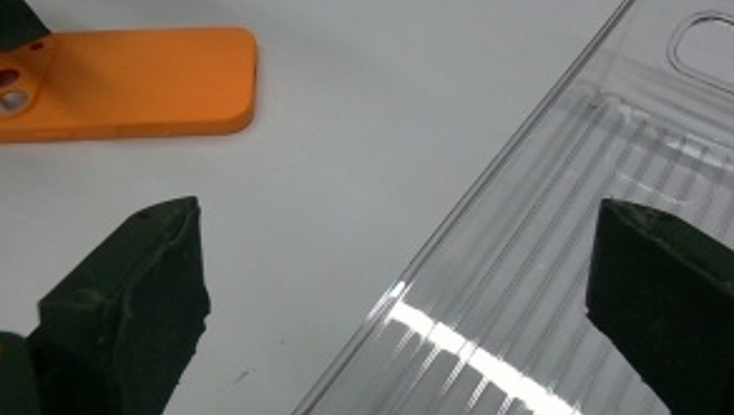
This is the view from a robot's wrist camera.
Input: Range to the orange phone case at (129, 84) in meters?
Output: It's 0.271 m away.
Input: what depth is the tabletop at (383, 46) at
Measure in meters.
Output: About 0.314 m.
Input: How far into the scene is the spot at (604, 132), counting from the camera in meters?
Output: Around 0.276 m.
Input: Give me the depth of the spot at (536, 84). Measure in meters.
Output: The camera is 0.298 m from the spot at (536, 84).
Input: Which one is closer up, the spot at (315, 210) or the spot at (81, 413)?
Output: The spot at (81, 413) is nearer the lens.
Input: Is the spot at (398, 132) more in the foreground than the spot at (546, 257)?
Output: No.
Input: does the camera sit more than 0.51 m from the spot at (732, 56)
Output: No.
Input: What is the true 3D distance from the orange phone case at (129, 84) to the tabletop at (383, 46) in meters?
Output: Somewhere around 0.140 m.
